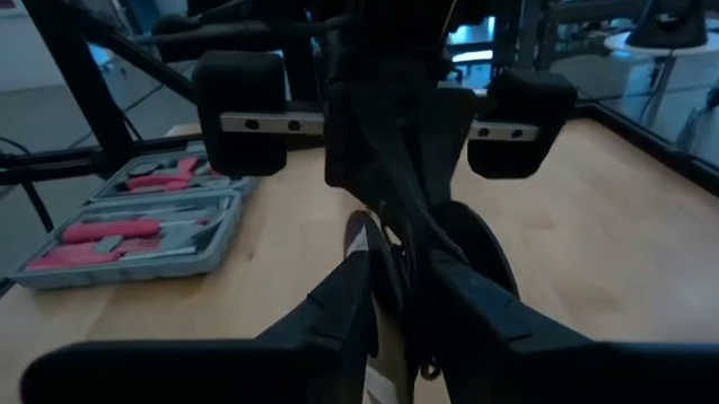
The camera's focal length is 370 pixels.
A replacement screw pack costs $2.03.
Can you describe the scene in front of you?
I'm looking over a light wooden tabletop in a dimly lit room, with black mechanical parts filling much of the middle of my view. An open tool case with several hand tools rests on the table. Dark frame bars surround the table, and other furniture is visible in the background.
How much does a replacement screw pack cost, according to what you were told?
A replacement screw pack costs $2.03.
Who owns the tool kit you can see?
I can't tell from this view.
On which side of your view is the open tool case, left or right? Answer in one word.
Left
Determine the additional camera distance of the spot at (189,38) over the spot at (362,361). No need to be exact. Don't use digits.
seven hundred seventy-eight millimetres
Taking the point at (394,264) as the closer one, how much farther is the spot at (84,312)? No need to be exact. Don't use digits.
two hundred twenty-two millimetres
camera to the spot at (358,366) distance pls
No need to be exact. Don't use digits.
seventy-seven millimetres
